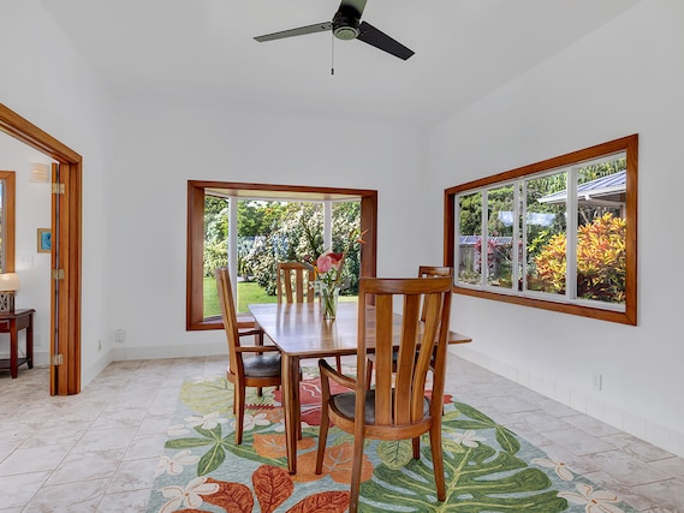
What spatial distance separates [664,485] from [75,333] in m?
4.21

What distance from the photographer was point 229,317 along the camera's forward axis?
253 cm

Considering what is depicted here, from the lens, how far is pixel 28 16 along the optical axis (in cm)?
264

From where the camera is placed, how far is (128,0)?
8.93 feet

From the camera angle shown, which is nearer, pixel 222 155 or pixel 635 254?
pixel 635 254

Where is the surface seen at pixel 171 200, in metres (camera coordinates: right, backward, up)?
(-1.92, -4.69, 0.63)

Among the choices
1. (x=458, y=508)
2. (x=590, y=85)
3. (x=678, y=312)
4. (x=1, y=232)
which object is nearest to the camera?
(x=458, y=508)

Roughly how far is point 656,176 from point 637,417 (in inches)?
62.9

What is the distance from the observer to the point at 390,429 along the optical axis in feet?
6.27

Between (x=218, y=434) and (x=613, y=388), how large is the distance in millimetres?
2763

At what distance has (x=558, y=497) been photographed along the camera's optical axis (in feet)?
6.72

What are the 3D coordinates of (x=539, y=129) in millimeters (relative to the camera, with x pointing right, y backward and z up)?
(1734, -3654, 1121)

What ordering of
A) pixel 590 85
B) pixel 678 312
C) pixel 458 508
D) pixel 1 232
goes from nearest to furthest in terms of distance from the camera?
1. pixel 458 508
2. pixel 678 312
3. pixel 590 85
4. pixel 1 232

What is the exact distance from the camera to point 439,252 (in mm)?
5199

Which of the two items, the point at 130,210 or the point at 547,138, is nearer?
the point at 547,138

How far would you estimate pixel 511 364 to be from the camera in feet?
13.1

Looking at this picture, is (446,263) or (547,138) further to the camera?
(446,263)

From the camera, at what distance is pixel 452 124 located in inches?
197

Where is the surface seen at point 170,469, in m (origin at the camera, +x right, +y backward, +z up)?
(-0.95, -2.32, -1.18)

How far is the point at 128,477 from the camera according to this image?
223cm

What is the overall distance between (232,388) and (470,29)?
136 inches

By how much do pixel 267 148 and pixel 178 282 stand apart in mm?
1866

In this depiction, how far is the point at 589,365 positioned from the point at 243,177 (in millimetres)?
3898
